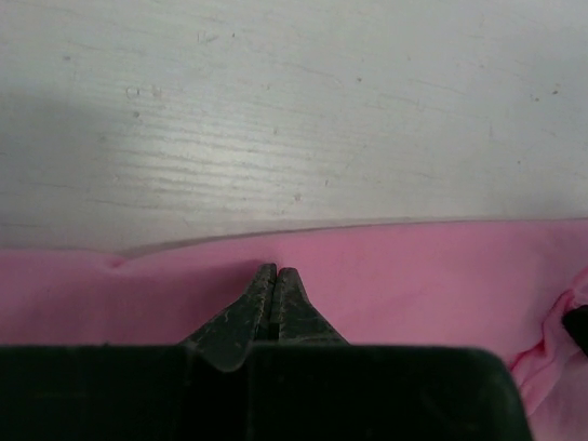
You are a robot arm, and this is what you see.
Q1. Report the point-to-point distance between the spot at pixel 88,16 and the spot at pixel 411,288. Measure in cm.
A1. 16.8 centimeters

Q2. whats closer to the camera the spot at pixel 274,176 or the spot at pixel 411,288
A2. The spot at pixel 274,176

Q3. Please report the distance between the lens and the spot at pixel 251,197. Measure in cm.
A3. 16.2 centimeters

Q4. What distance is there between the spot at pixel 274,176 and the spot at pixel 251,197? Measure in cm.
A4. 1.2 centimeters

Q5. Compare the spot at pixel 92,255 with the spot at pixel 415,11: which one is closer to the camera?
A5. The spot at pixel 92,255

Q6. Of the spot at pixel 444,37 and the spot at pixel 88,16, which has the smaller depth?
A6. The spot at pixel 88,16

